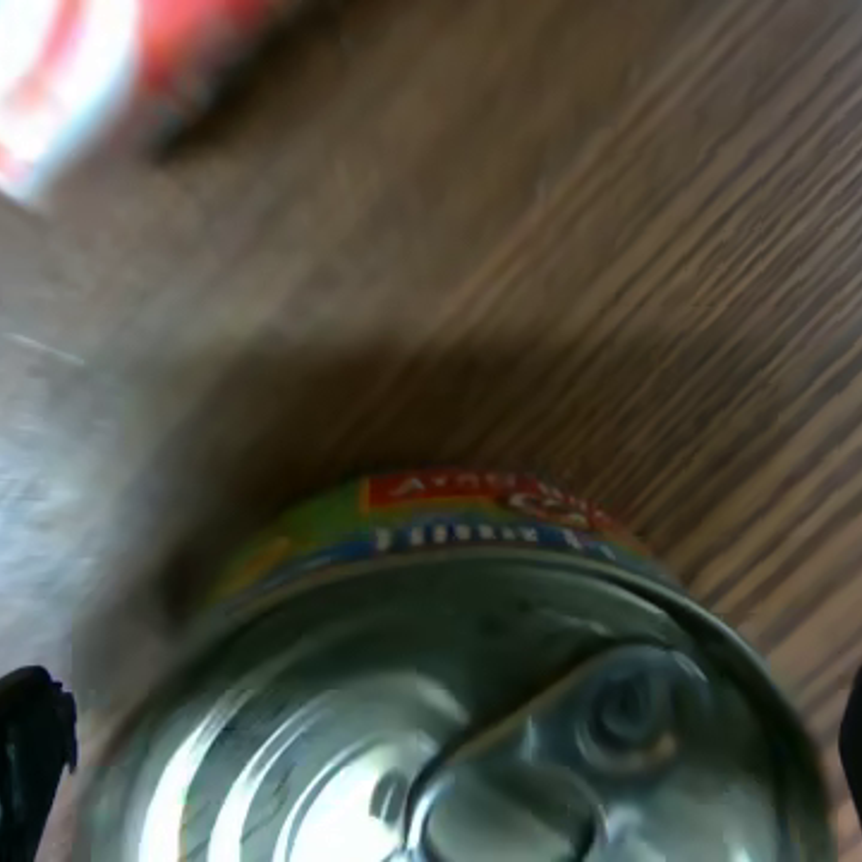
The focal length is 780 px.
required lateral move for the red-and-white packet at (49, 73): left
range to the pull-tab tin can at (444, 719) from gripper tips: 2.0 centimeters
